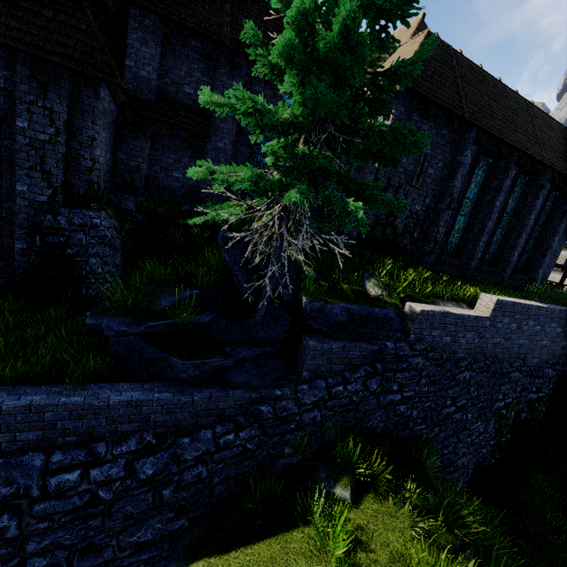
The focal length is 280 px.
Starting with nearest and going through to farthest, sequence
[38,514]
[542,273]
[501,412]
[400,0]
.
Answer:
1. [38,514]
2. [400,0]
3. [501,412]
4. [542,273]

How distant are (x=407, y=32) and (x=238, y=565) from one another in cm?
3044

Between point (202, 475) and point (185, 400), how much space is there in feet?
5.49

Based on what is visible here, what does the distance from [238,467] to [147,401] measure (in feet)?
8.43

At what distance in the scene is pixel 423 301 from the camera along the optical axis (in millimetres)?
8602

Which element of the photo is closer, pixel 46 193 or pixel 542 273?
pixel 46 193

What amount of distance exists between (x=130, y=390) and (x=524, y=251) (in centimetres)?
1925

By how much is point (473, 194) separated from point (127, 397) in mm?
15448

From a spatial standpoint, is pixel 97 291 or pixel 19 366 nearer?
pixel 19 366

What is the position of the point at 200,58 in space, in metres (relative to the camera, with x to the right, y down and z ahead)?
(-2.98, -8.12, 10.21)

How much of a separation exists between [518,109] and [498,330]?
1173 centimetres

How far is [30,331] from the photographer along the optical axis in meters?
6.05

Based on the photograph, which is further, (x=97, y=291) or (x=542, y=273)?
(x=542, y=273)

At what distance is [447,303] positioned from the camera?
31.0ft

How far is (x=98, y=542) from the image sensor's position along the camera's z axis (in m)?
5.20

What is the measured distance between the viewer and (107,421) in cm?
530

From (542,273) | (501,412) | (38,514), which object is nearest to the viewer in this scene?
(38,514)

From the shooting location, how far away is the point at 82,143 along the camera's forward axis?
7.44 m

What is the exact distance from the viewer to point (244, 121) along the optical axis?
17.3ft

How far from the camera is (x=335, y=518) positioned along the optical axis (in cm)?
505

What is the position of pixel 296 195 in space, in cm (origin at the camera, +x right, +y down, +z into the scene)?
(18, -127, 408)

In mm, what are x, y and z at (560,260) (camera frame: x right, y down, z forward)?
(31860, -2702, 32625)

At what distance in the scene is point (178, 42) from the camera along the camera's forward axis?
9852 millimetres
